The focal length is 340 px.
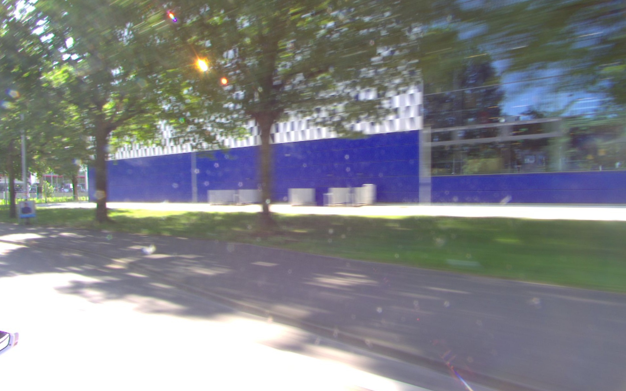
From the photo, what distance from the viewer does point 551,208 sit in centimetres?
1726

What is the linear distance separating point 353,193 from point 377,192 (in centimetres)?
184

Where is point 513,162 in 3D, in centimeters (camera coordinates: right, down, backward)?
(1182, -189, -1981)

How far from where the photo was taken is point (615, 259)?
6.13 m

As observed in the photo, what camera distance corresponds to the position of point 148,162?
37102mm

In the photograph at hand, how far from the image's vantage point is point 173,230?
526 inches

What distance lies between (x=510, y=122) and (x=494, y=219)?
9759 mm

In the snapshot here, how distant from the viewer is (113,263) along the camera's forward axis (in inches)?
326

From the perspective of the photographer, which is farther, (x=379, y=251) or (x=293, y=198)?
(x=293, y=198)

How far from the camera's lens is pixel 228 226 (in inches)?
582

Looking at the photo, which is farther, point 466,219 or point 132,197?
point 132,197

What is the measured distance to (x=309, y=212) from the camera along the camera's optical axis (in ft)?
60.6

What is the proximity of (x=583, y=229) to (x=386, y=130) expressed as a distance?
14757mm

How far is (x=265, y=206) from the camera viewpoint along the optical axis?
11.4m

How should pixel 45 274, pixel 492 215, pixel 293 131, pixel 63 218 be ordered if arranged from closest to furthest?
pixel 45 274 → pixel 492 215 → pixel 63 218 → pixel 293 131

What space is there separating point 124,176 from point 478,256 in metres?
41.3

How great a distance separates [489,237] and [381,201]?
46.8 feet

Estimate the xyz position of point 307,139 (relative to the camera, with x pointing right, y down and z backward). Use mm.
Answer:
(-382, -4237, -26756)

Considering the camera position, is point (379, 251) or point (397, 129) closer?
point (379, 251)

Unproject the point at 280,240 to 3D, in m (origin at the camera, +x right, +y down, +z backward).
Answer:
(-0.97, 1.29, -10.14)

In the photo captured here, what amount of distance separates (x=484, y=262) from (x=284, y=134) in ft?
77.0

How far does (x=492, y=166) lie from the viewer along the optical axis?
2040 cm

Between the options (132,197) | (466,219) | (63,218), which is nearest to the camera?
(466,219)
